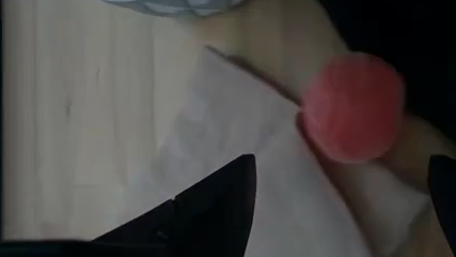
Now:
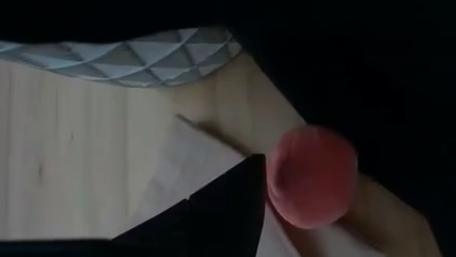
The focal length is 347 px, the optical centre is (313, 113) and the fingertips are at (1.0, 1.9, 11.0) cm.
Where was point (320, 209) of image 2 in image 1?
[363, 143]
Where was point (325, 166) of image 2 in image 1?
[367, 97]
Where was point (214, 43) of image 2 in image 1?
out of view
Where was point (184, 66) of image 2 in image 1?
out of view
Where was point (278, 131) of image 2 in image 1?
[314, 65]
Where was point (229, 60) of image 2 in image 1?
out of view
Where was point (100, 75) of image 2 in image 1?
out of view
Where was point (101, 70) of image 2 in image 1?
out of view
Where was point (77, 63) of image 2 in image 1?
out of view
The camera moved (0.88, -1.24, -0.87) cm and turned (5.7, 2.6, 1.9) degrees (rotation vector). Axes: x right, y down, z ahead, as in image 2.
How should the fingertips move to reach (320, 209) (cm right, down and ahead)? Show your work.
Match in image 1: (363, 143)
Lens distortion: small
Without the rotation = (363, 143) rotated by (-5.7, -2.6, -1.9) degrees = (349, 176)
Parallax in y = 176 - 209 = -33 px
Pixels from centre = 176 - 113 = 63 px
Depth = (focal length * move down - pixels from centre * move ahead) / parallax = (347 * (-1.24) - 63 * (-0.87)) / (-33) = (-430.28 - (-54.81)) / (-33) = -375.47 / (-33) = 11.4 cm
Right of the camera = (x - centre x) * depth / focal length = (320 - 313) * 11.4 / 347 = 0.2 cm
Down from the camera = (y - centre y) * depth / focal length = (209 - 113) * 11.4 / 347 = 3.2 cm
Offset = (right, down, depth) - fingertips = (0.2, 3.2, 11.4) - (1.0, 1.9, 11.0) = (-0.8, 1.3, 0.4) cm
Is that point where the fingertips would close? maybe
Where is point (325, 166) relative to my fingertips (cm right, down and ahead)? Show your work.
Match in image 1: (367, 97)
Lens distortion: small
Without the rotation = (367, 97) rotated by (-5.7, -2.6, -1.9) degrees = (351, 130)
Parallax in y = 130 - 166 = -36 px
Pixels from centre = 130 - 113 = 17 px
Depth = (focal length * move down - pixels from centre * move ahead) / parallax = (347 * (-1.24) - 17 * (-0.87)) / (-36) = (-430.28 - (-14.79)) / (-36) = -415.49 / (-36) = 11.5 cm
Right of the camera = (x - centre x) * depth / focal length = (325 - 313) * 11.5 / 347 = 0.4 cm
Down from the camera = (y - centre y) * depth / focal length = (166 - 113) * 11.5 / 347 = 1.8 cm
Offset = (right, down, depth) - fingertips = (0.4, 1.8, 11.5) - (1.0, 1.9, 11.0) = (-0.6, -0.1, 0.5) cm
Is that point where the fingertips would close? maybe
